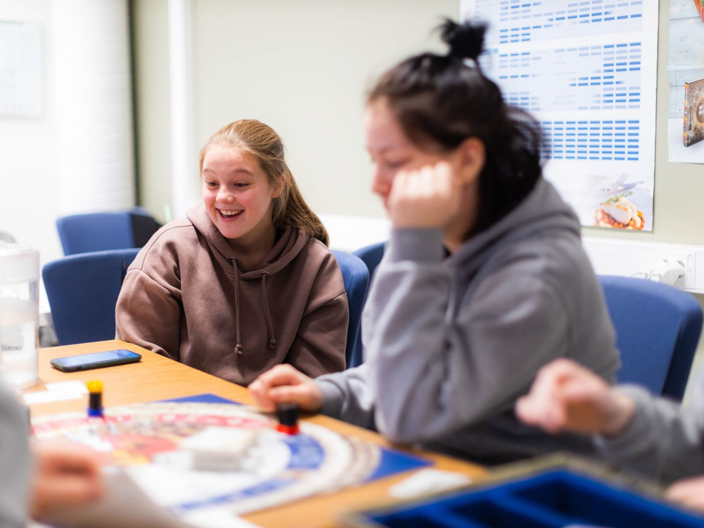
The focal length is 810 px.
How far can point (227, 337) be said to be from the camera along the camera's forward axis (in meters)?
1.95

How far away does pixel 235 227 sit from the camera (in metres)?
1.99

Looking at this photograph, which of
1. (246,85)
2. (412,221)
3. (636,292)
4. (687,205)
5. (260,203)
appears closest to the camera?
(412,221)

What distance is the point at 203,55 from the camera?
167 inches

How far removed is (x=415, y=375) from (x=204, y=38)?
11.7 ft

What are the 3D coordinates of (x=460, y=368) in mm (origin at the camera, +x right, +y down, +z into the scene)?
(138, 133, 1029)

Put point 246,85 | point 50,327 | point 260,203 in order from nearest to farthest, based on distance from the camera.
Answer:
point 260,203 → point 50,327 → point 246,85

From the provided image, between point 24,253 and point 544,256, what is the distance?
3.42 ft

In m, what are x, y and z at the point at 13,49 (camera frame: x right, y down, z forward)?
(-1.89, -1.20, 4.52)

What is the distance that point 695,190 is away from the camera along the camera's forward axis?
251 centimetres

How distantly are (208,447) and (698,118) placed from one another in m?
2.00

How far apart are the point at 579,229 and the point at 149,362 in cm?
93

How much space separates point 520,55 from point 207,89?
193cm

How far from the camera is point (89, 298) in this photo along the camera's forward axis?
2299 millimetres

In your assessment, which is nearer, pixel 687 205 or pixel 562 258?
pixel 562 258

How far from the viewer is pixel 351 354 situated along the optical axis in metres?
2.16

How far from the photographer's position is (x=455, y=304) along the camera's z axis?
3.84 feet

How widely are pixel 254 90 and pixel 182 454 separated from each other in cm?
314

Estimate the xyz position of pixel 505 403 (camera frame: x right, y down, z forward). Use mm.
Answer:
(209, 190, 1100)

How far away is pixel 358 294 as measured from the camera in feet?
6.72

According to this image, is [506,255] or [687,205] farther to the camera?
[687,205]

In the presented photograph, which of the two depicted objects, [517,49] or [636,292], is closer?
[636,292]

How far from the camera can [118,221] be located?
3.68 m
